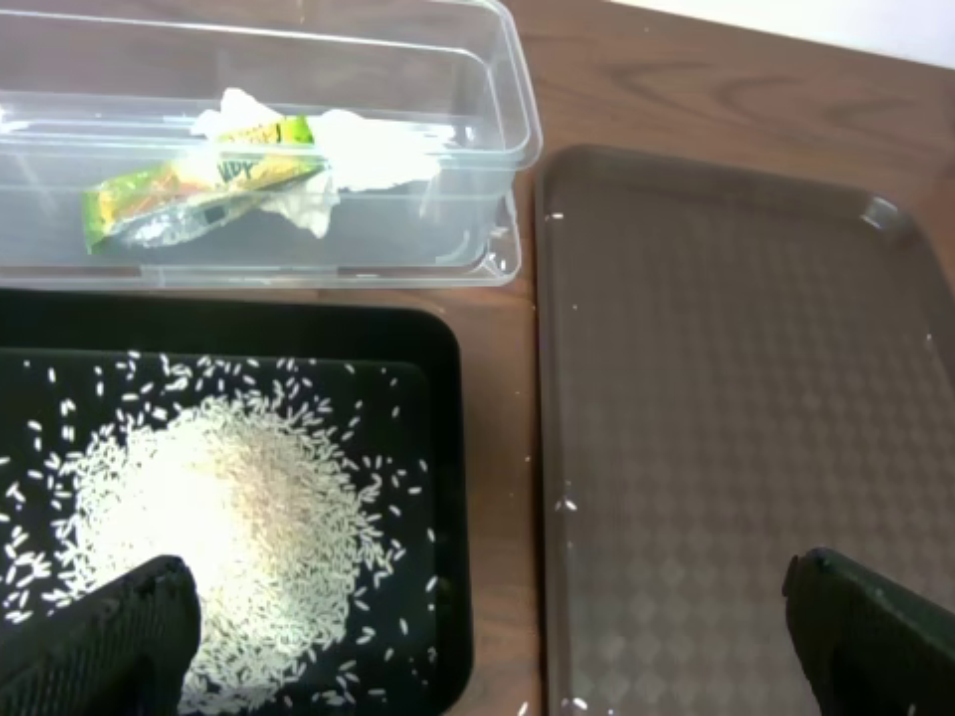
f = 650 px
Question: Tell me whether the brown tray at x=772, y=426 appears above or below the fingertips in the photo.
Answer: above

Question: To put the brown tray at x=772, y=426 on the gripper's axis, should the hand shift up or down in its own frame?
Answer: down

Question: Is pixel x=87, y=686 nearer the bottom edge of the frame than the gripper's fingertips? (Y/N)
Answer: Y

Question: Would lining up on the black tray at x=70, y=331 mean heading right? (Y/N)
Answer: N

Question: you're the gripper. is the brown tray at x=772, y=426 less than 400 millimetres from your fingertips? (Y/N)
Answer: Y

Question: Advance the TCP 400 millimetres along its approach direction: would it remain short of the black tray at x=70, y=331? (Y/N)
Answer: N

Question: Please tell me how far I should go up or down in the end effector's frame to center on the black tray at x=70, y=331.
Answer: down 54 millimetres

